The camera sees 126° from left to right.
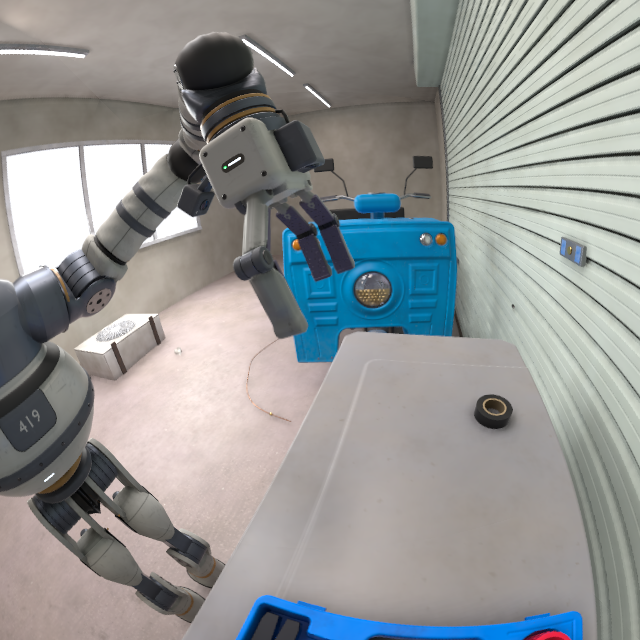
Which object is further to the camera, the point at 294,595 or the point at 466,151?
the point at 466,151

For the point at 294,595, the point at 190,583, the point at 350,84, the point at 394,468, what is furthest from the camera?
the point at 350,84

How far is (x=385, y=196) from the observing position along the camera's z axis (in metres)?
1.501

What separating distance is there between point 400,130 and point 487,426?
5.207 metres

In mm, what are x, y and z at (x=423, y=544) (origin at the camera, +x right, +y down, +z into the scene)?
(111, 241, 233)

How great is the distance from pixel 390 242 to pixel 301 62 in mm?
2715

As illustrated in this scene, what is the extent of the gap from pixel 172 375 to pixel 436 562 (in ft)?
7.360

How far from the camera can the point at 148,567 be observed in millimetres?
721

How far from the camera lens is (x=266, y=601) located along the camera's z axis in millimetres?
166

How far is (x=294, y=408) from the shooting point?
1.650 metres

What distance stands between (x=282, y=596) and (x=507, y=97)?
159.4 cm

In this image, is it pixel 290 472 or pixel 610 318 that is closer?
pixel 290 472

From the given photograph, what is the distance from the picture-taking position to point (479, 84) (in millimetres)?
1070

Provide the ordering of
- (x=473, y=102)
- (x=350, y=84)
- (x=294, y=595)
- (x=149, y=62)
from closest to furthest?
(x=294, y=595) → (x=473, y=102) → (x=149, y=62) → (x=350, y=84)

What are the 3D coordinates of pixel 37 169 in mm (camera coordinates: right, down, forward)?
(-2615, -1393, 1504)

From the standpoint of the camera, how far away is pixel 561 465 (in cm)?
26.9

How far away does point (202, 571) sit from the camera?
58.3 centimetres

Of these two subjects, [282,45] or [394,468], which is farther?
[282,45]

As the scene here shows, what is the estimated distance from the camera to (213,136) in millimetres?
177

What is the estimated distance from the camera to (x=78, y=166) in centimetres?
194.0

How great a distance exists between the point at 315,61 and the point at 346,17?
3.289 ft

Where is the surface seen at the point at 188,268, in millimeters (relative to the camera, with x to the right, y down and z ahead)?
(-1897, -743, 3858)

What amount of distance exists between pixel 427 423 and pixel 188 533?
66.1 centimetres
